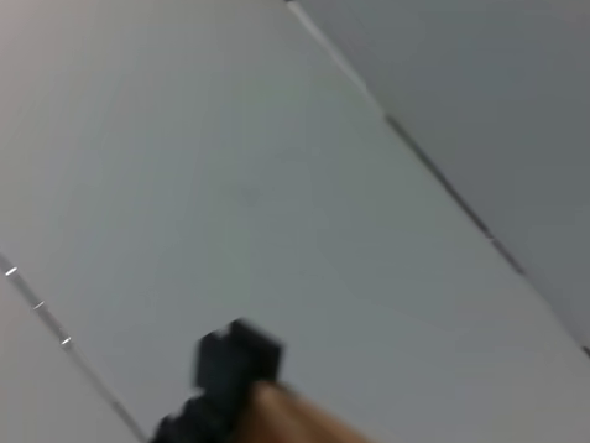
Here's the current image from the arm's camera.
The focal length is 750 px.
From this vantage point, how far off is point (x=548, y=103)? 674 mm
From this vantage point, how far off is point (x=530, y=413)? 792 mm
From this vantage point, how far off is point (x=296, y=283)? 792 mm
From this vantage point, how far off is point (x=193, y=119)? 815 mm
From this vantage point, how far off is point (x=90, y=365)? 750 mm
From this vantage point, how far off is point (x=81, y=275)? 766 mm
